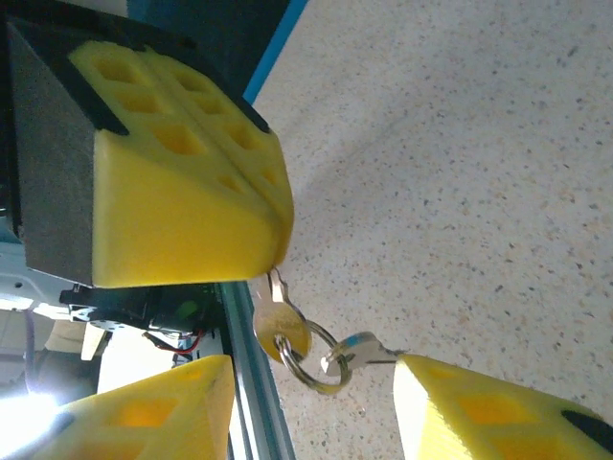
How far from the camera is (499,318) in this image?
0.180 metres

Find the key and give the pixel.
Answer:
[279,326]

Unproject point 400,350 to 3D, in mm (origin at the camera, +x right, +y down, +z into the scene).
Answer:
(54, 68, 219)

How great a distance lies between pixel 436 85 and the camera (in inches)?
10.13

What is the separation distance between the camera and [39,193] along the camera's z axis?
0.082m

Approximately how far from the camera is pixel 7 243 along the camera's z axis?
1.115ft

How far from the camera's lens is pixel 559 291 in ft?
0.530

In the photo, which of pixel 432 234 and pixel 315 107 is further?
pixel 315 107

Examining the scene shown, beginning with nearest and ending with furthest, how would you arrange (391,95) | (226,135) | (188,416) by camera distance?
(188,416), (226,135), (391,95)

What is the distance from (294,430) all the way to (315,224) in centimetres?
16.4

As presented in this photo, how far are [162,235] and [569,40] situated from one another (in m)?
0.223

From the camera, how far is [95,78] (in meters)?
0.075

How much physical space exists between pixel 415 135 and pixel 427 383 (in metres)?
0.218

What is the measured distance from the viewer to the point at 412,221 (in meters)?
0.241

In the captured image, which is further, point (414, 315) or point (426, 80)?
point (426, 80)

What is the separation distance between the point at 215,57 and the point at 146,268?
23.71 inches

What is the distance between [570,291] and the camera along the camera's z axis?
0.159 metres

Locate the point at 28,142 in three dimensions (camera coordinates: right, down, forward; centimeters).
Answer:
(-6.0, -2.0, 8.0)
